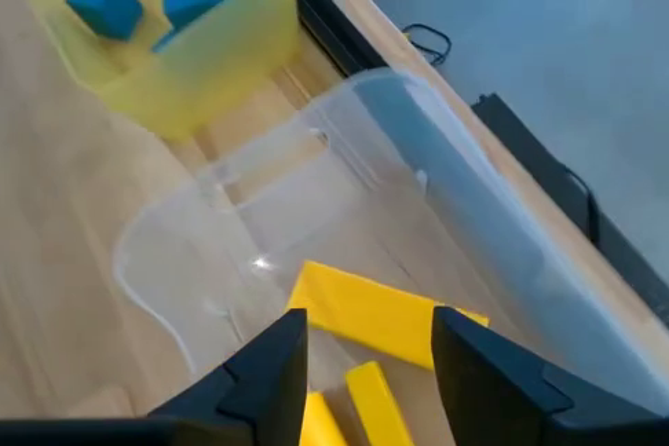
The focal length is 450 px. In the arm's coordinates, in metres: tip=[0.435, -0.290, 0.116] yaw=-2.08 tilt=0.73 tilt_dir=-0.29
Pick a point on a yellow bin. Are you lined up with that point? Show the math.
Yellow bin: at (172, 87)
Going straight down, the gripper lands at: (398, 366)
Gap right in the picture: about -0.111 m
Gap up in the picture: about 0.145 m
Picture right, in the arm's axes = (cos(yaw), sin(yaw)) = (cos(-2.08), sin(-2.08)) = (-0.487, -0.873)
Picture up, in the arm's axes = (-sin(yaw), cos(yaw)) = (0.873, -0.487)
Move = gap right * picture right + gap up * picture up = -0.111 * (-0.487, -0.873) + 0.145 * (0.873, -0.487) = (0.181, 0.026) m
Target = tip + move = (0.435, -0.290) + (0.181, 0.026) = (0.616, -0.264) m
Length of the move = sqrt(0.181^2 + 0.026^2) = 0.183 m
Lined up (within 0.02 m)? 0.183 >= 0.02, so no
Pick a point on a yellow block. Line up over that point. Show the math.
Yellow block: at (380, 315)
Going straight down, the gripper lands at: (398, 366)
Gap right in the picture: about -0.006 m
Gap up in the picture: about 0.021 m
Picture right, in the arm's axes = (cos(yaw), sin(yaw)) = (cos(-2.08), sin(-2.08)) = (-0.487, -0.873)
Picture up, in the arm's axes = (-sin(yaw), cos(yaw)) = (0.873, -0.487)
Move = gap right * picture right + gap up * picture up = -0.006 * (-0.487, -0.873) + 0.021 * (0.873, -0.487) = (0.021, -0.005) m
Target = tip + move = (0.435, -0.290) + (0.021, -0.005) = (0.456, -0.295) m
Length of the move = sqrt(0.021^2 + (-0.005)^2) = 0.022 m
Lined up already (within 0.02 m)? 0.022 >= 0.02, so no
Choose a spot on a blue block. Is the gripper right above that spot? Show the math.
Blue block: at (117, 25)
Going straight down, the gripper lands at: (398, 366)
Gap right in the picture: about -0.174 m
Gap up in the picture: about 0.224 m
Picture right, in the arm's axes = (cos(yaw), sin(yaw)) = (cos(-2.08), sin(-2.08)) = (-0.487, -0.873)
Picture up, in the arm's axes = (-sin(yaw), cos(yaw)) = (0.873, -0.487)
Move = gap right * picture right + gap up * picture up = -0.174 * (-0.487, -0.873) + 0.224 * (0.873, -0.487) = (0.280, 0.043) m
Target = tip + move = (0.435, -0.290) + (0.280, 0.043) = (0.715, -0.247) m
Length of the move = sqrt(0.280^2 + 0.043^2) = 0.283 m
Lined up (within 0.02 m)? 0.283 >= 0.02, so no
